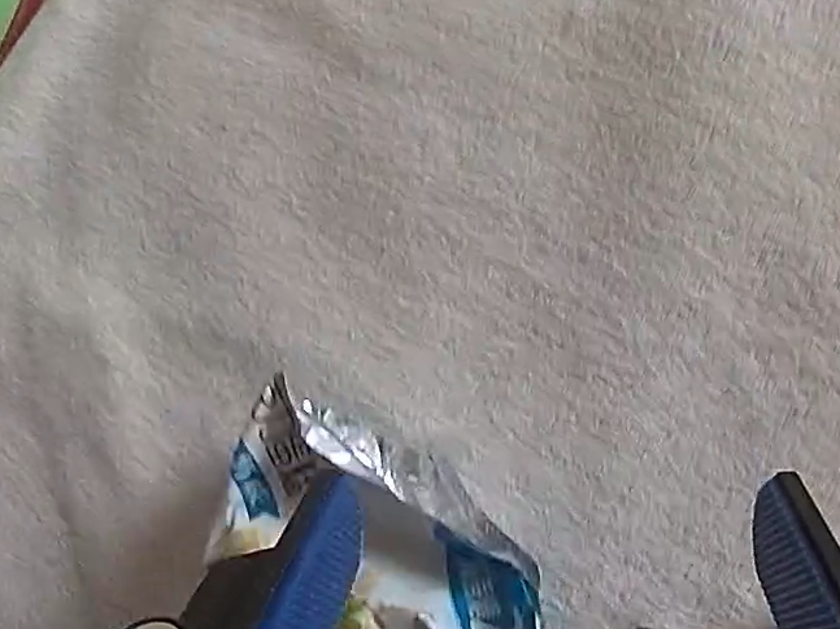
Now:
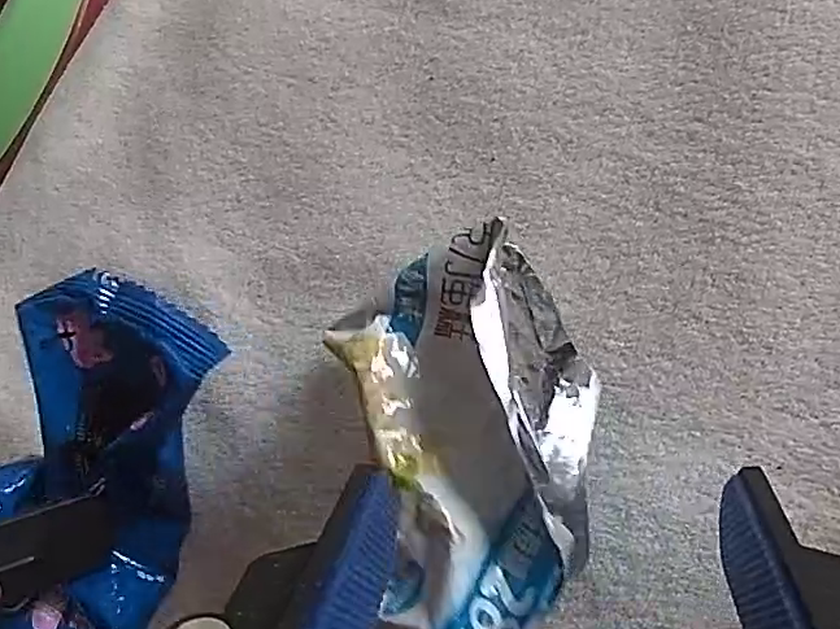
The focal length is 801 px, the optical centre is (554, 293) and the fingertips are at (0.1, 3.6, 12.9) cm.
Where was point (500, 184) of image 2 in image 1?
[386, 279]
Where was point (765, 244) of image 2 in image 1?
[635, 388]
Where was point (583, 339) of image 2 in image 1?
[444, 459]
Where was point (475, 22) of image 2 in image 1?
[388, 90]
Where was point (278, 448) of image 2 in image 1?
[160, 508]
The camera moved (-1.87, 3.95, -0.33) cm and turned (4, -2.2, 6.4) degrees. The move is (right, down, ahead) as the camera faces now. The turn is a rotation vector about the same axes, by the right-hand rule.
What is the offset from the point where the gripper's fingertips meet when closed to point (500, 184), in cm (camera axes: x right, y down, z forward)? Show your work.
In image 1: (386, 279)
Lens distortion: small
Without the rotation = (386, 279) rotated by (-4, 2.2, -6.4) degrees = (420, 352)
Shift in y = 352 - 184 = 168 px
Pixels from centre = 352 - 293 = 59 px
Depth = (focal length × move down - pixels from centre × move ahead) / shift = (801 × 3.95 - 59 × (-0.33)) / 168 = (3163.95 - (-19.47)) / 168 = 3183.42 / 168 = 18.9 cm
Right of the camera = (x - centre x) × depth / focal length = (500 - 554) × 18.9 / 801 = -1.3 cm
Down from the camera = (y - centre y) × depth / focal length = (184 - 293) × 18.9 / 801 = -2.6 cm
From the fingertips = (right, down, depth) - fingertips = (-1.3, -2.6, 18.9) - (0.1, 3.6, 12.9) = (-1.4, -6.2, 6.0) cm
Between the fingers? no
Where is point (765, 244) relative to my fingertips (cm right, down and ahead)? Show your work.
In image 1: (635, 388)
Lens distortion: small
Without the rotation = (635, 388) rotated by (-4, 2.2, -6.4) degrees = (681, 434)
Shift in y = 434 - 244 = 190 px
Pixels from centre = 434 - 293 = 141 px
Depth = (focal length × move down - pixels from centre × move ahead) / shift = (801 × 3.95 - 141 × (-0.33)) / 190 = (3163.95 - (-46.53)) / 190 = 3210.48 / 190 = 16.9 cm
Right of the camera ≈ 4.6 cm
Down from the camera ≈ -1.1 cm
From the fingertips = (right, down, depth) - fingertips = (4.6, -1.1, 16.9) - (0.1, 3.6, 12.9) = (4.5, -4.7, 4.0) cm
Between the fingers? no
